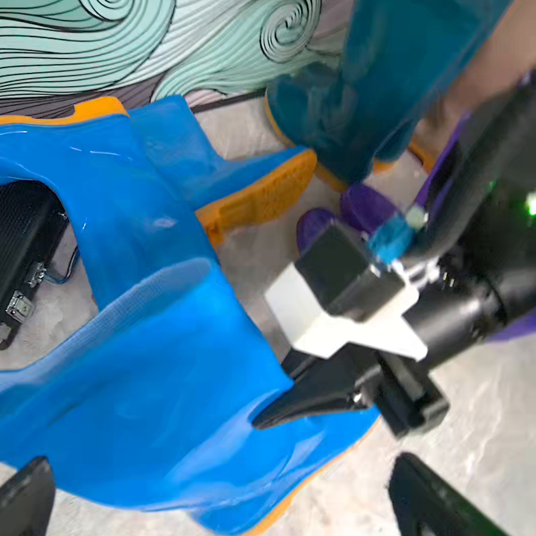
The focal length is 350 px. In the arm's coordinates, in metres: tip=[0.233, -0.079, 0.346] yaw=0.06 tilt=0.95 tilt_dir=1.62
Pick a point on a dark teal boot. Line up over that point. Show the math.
Dark teal boot: pixel (432, 1)
Going straight down, the gripper lands at: (220, 464)
Error right in the image ≈ 0.211 m
Error up in the image ≈ 0.378 m
Image right, in the arm's axes = (cos(yaw), sin(yaw)) = (cos(0.06), sin(0.06)) = (0.998, 0.060)
Image up, in the arm's axes = (-sin(yaw), cos(yaw)) = (-0.060, 0.998)
Move = error right × image right + error up × image up = 0.211 × (0.998, 0.060) + 0.378 × (-0.060, 0.998) = (0.188, 0.390) m
New position = tip + move = (0.233, -0.079) + (0.188, 0.390) = (0.421, 0.311) m
Length of the move = √(0.188² + 0.390²) = 0.433 m
Already lined up (within 0.02 m)? 0.433 ≥ 0.02, so no
